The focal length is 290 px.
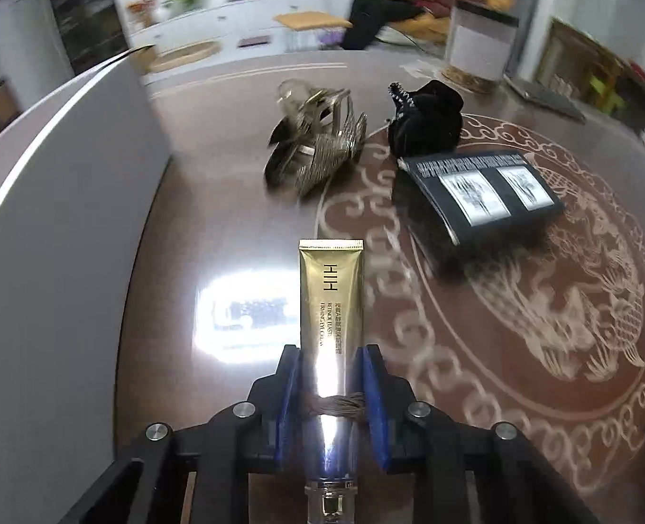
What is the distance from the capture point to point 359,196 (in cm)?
17.8

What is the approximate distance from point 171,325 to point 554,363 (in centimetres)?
21.0

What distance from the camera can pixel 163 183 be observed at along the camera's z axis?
194mm

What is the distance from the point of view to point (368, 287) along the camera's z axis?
0.145 metres

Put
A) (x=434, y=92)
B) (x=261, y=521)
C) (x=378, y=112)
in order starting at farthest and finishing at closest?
(x=378, y=112) > (x=434, y=92) > (x=261, y=521)

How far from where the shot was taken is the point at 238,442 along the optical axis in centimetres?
6.3

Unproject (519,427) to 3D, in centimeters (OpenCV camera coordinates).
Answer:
(9.8, 8.0, 10.3)

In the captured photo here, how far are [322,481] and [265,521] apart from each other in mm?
38

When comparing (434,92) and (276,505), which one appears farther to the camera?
(434,92)

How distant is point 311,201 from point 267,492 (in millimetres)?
159

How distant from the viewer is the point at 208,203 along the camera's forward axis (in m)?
0.179

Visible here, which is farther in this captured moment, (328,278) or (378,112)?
(378,112)

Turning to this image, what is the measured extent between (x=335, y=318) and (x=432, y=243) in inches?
2.41

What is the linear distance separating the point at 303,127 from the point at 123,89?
0.407 feet

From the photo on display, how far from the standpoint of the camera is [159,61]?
1.751 meters

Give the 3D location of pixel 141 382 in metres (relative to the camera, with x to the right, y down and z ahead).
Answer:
(-0.093, 0.059, 0.118)

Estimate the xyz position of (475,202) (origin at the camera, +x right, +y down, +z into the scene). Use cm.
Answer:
(7.6, -3.1, 13.0)

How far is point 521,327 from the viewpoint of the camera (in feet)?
0.428

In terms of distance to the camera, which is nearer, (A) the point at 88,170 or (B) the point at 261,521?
(B) the point at 261,521

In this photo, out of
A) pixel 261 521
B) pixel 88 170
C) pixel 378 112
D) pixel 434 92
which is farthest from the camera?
pixel 378 112

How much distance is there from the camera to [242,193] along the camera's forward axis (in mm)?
182

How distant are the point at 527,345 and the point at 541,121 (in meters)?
0.315

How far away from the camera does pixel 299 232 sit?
164mm
